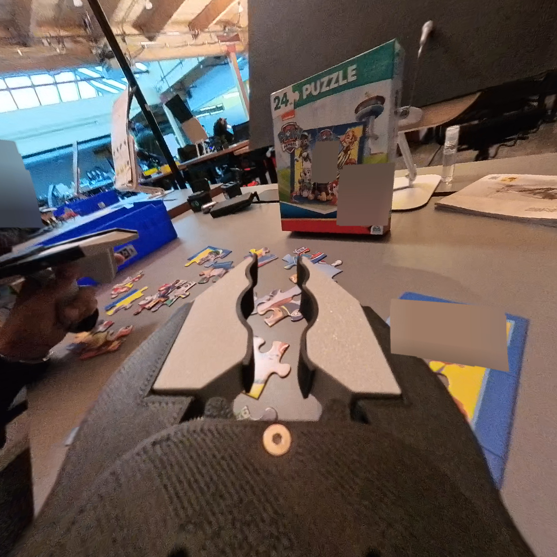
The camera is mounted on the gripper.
the surface at (520, 493) camera depth (cm): 11.4
est. distance the surface at (154, 343) to the surface at (49, 259) (cm): 28.3
deeper object, the surface at (154, 343) vs the surface at (368, 278): surface at (368, 278)
the surface at (49, 259) depth (cm): 25.9
depth reading for the surface at (313, 381) (cm): 7.3
camera range to the surface at (286, 123) (cm): 35.9
the surface at (61, 378) range from camera (cm): 29.2
